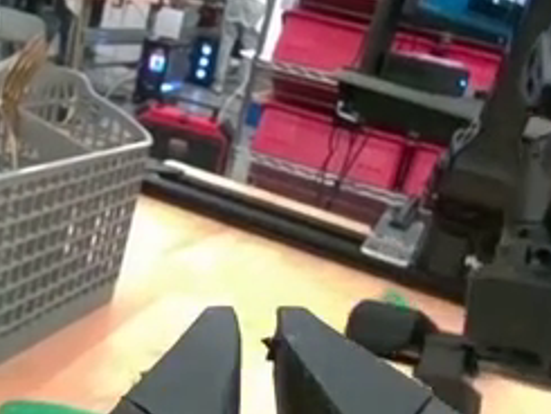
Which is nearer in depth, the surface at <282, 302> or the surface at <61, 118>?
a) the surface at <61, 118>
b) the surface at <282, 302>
a)
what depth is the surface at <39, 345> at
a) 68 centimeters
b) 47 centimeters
b)
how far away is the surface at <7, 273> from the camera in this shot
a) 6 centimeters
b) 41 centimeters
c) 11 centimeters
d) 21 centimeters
b)
